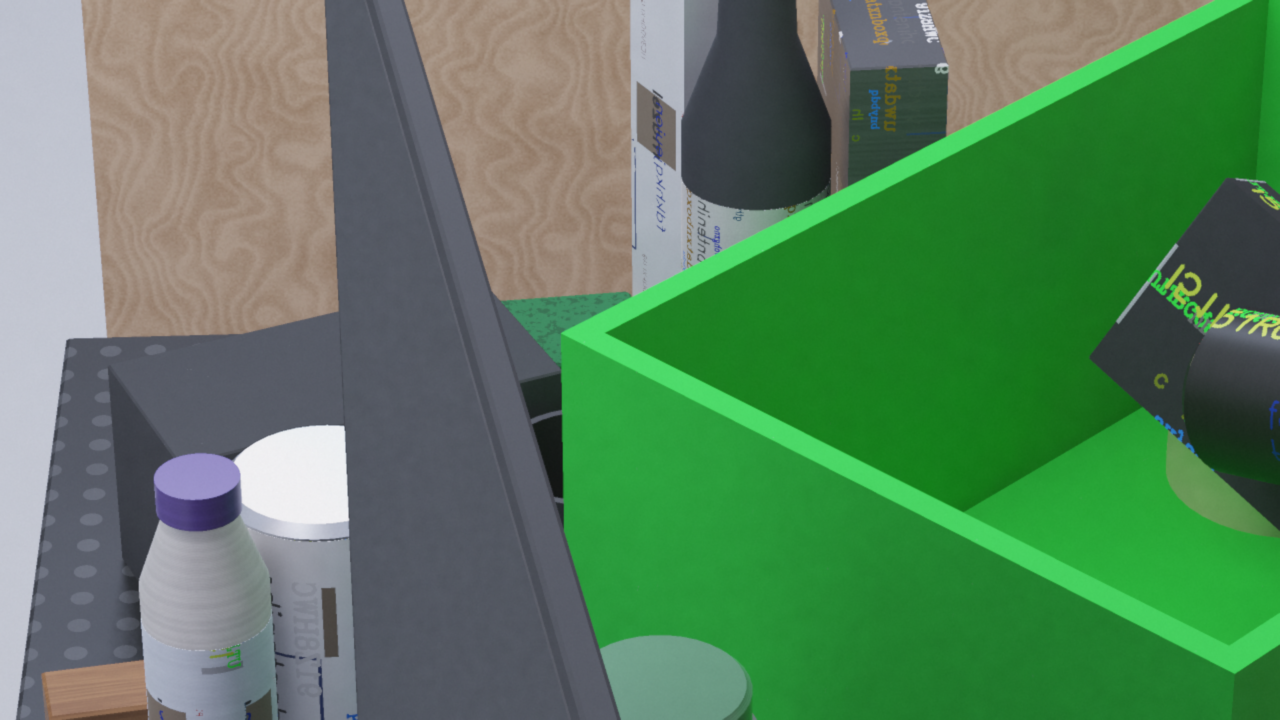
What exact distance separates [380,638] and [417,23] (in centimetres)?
87.1

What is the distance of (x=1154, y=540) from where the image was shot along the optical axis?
177.4cm

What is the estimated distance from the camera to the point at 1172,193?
181.8 centimetres

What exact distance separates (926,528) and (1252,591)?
298 mm

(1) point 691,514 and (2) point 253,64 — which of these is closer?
(1) point 691,514

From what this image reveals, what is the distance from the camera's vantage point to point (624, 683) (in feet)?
4.825

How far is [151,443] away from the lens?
1693mm

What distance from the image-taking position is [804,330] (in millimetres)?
1671

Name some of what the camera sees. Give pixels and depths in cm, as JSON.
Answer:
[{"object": "bottle", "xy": [205, 600], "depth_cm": 156.0}]

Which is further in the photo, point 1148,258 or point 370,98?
point 1148,258

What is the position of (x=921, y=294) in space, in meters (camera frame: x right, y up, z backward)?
(0.107, 0.025, -1.717)

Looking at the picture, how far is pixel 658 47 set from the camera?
5.942 ft

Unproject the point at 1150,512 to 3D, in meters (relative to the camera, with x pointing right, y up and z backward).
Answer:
(0.203, -0.061, -1.792)

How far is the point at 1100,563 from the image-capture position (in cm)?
176.0

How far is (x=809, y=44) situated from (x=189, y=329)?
34.2cm

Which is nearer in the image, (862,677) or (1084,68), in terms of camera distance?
(862,677)

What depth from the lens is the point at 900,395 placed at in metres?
1.731

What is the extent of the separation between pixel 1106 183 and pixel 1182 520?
13.7 centimetres
